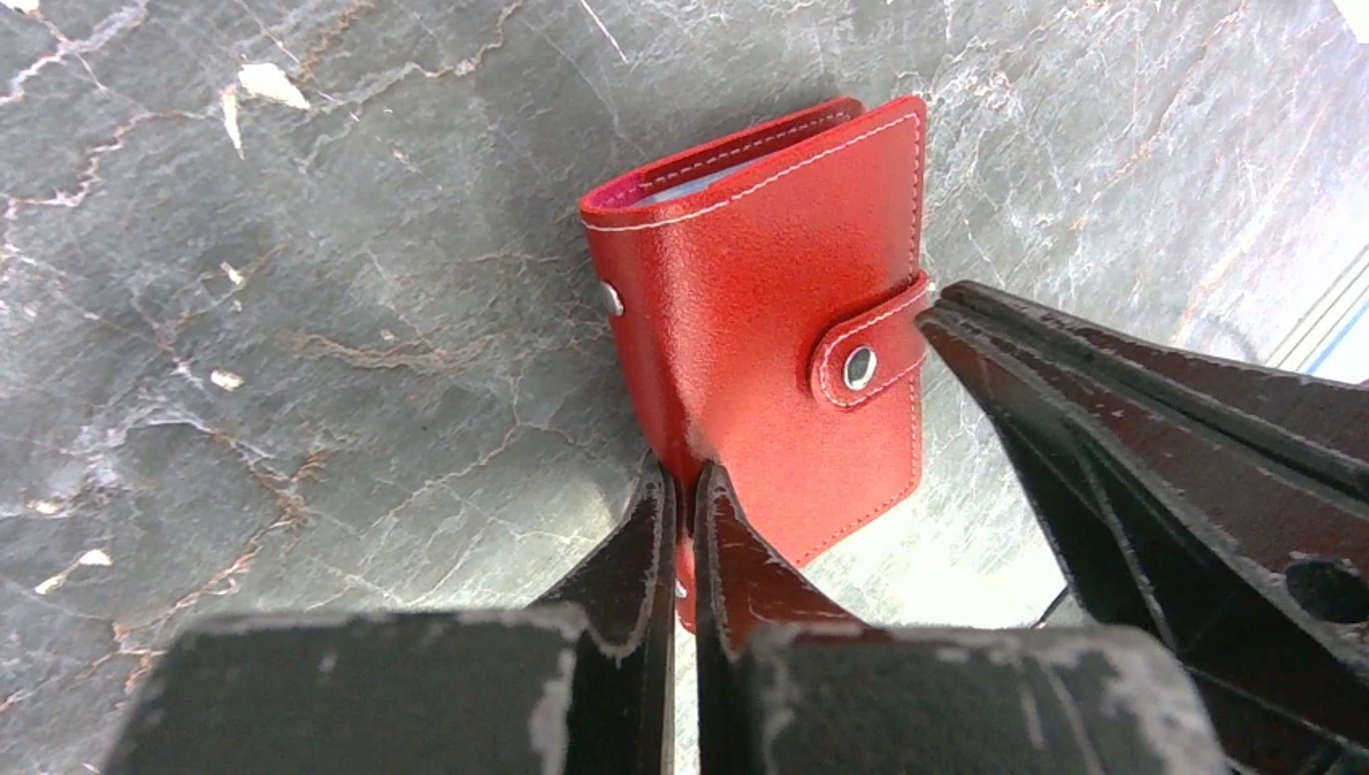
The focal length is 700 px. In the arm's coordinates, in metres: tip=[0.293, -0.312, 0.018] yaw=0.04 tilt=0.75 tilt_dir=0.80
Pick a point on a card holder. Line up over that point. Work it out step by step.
Card holder: at (757, 270)
Spot straight below the gripper: (660, 457)
Offset right in the image ≈ 0.007 m
Offset up in the image ≈ 0.046 m
Image right, in the arm's axes = (cos(yaw), sin(yaw)) = (cos(0.04), sin(0.04)) = (0.999, 0.040)
Image up, in the arm's axes = (-sin(yaw), cos(yaw)) = (-0.040, 0.999)
Move = offset right × image right + offset up × image up = 0.007 × (0.999, 0.040) + 0.046 × (-0.040, 0.999) = (0.005, 0.046) m
Target = tip + move = (0.293, -0.312) + (0.005, 0.046) = (0.298, -0.266) m
Distance to move = √(0.005² + 0.046²) = 0.046 m
Lined up already (within 0.02 m)? 0.046 ≥ 0.02, so no
